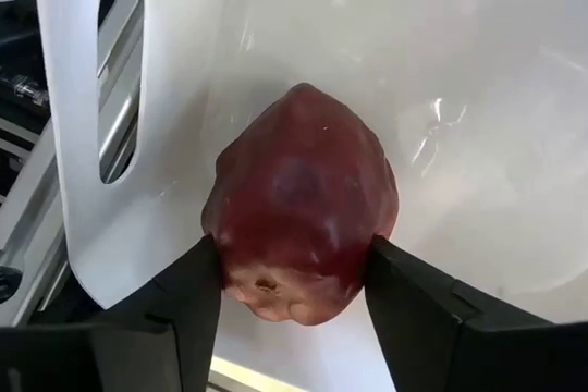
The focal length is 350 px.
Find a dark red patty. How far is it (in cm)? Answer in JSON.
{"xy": [302, 207], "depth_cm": 8.9}
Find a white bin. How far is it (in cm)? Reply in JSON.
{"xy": [487, 142], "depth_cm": 12.4}
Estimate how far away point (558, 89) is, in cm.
11.1
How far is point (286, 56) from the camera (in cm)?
12.4
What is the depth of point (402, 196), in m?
0.144
